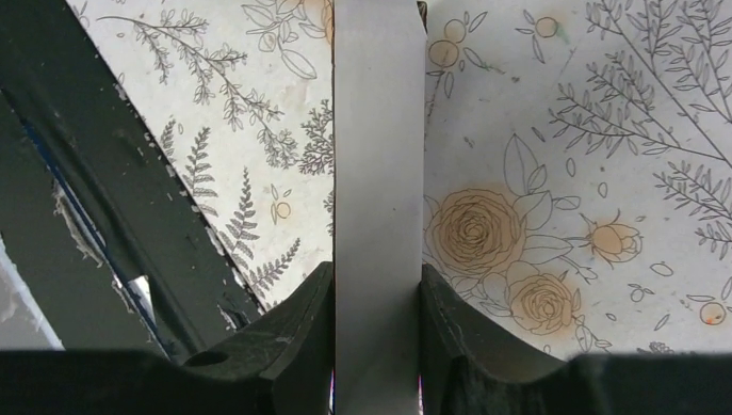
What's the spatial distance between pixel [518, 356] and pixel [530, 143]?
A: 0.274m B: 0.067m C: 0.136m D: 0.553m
C
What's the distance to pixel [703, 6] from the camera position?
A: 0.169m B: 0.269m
A
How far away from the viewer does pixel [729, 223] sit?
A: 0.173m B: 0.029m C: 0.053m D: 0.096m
A
